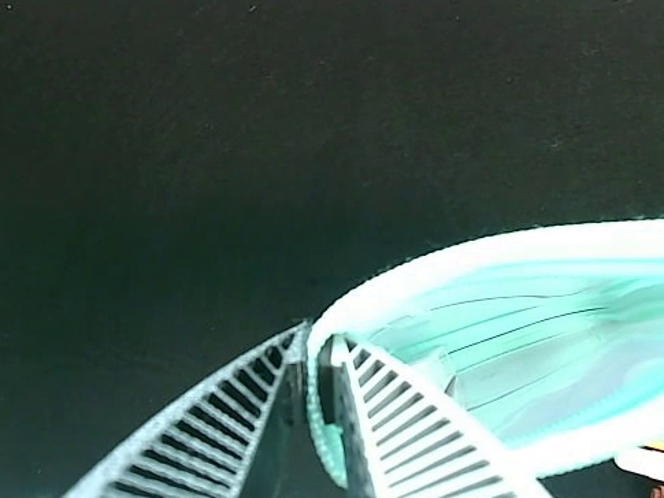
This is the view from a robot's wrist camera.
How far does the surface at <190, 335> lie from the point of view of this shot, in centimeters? 38.6 centimeters, roughly.
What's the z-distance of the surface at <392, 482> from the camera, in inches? About 3.7 inches from the camera.
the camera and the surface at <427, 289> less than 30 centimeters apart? yes
